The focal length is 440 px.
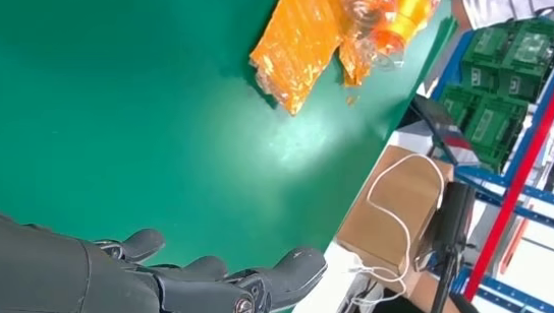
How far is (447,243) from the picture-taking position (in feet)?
2.494

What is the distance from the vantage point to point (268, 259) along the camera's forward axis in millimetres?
597

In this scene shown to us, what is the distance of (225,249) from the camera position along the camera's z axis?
0.502m

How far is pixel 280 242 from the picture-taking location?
611 millimetres

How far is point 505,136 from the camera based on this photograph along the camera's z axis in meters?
2.476
